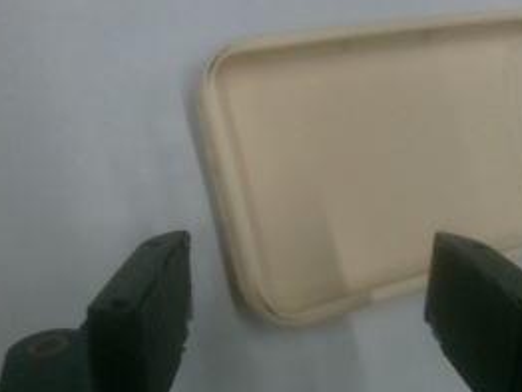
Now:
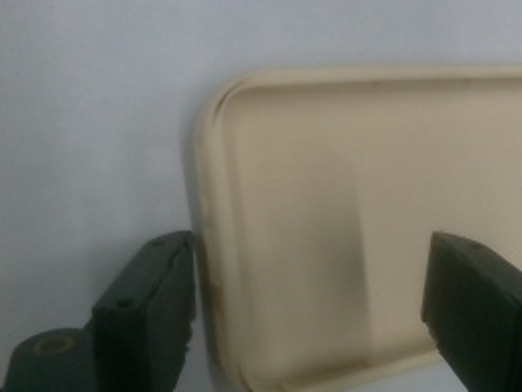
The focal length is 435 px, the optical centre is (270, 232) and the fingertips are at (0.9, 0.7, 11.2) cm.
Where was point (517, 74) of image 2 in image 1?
[472, 25]
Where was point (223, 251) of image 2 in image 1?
[231, 198]
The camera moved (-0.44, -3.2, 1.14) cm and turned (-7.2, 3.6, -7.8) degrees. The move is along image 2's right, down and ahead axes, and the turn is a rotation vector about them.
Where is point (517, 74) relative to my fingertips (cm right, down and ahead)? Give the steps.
In image 1: (472, 25)
Lens distortion: small
Without the rotation = (472, 25) rotated by (7.2, -3.6, 7.8) degrees = (482, -9)
Parallax in y = -9 - 74 = -83 px
Pixels from centre = -9 - 232 = -241 px
Depth = (focal length * move down - pixels from centre * move ahead) / parallax = (435 * (-3.2) - (-241) * 1.14) / (-83) = (-1392 - (-274.74)) / (-83) = -1117.26 / (-83) = 13.5 cm
Right of the camera = (x - centre x) * depth / focal length = (517 - 270) * 13.5 / 435 = 7.7 cm
Down from the camera = (y - centre y) * depth / focal length = (74 - 232) * 13.5 / 435 = -4.9 cm
Offset = (right, down, depth) - fingertips = (7.7, -4.9, 13.5) - (0.9, 0.7, 11.2) = (6.8, -5.6, 2.3) cm
Between the fingers? no
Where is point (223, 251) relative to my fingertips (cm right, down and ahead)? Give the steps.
In image 1: (231, 198)
Lens distortion: small
Without the rotation = (231, 198) rotated by (7.2, -3.6, 7.8) degrees = (211, 135)
Parallax in y = 135 - 251 = -116 px
Pixels from centre = 135 - 232 = -97 px
Depth = (focal length * move down - pixels from centre * move ahead) / parallax = (435 * (-3.2) - (-97) * 1.14) / (-116) = (-1392 - (-110.58)) / (-116) = -1281.42 / (-116) = 11.0 cm
Right of the camera = (x - centre x) * depth / focal length = (223 - 270) * 11.0 / 435 = -1.2 cm
Down from the camera = (y - centre y) * depth / focal length = (251 - 232) * 11.0 / 435 = 0.5 cm
Offset = (right, down, depth) - fingertips = (-1.2, 0.5, 11.0) - (0.9, 0.7, 11.2) = (-2.1, -0.2, -0.2) cm
Between the fingers? maybe
